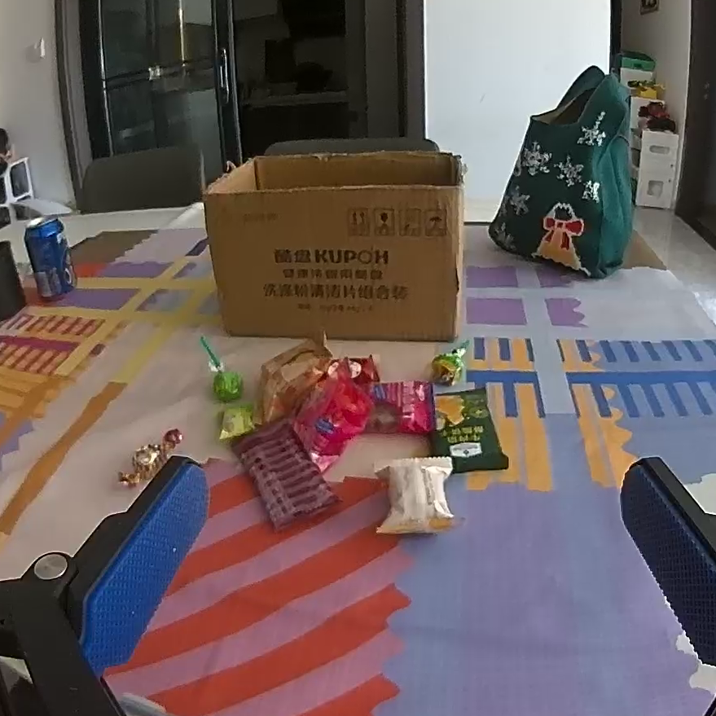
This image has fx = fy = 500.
The dark green packet at (464,434) measures 0.046 m across.
In camera coordinates, the dark green packet at (464,434) has a depth of 0.333 m.
Between the blue can at (48,247) and the cardboard box at (319,243), the lens is nearest to the cardboard box.
